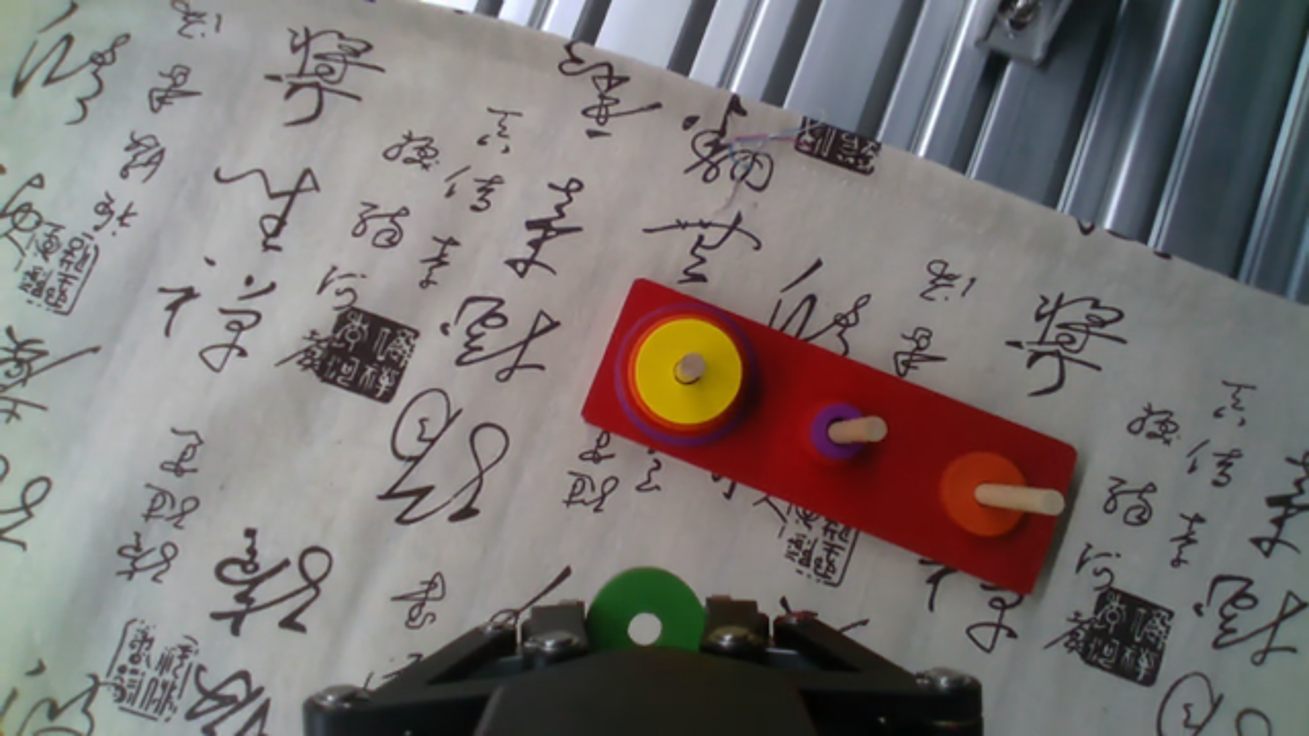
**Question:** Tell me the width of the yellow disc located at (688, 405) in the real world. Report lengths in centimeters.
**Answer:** roughly 3.6 centimetres

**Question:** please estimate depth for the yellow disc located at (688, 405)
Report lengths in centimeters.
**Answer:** roughly 31.4 centimetres

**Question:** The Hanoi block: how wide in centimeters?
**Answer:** roughly 5.7 centimetres

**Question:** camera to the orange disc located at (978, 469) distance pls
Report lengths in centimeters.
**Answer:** roughly 33.7 centimetres

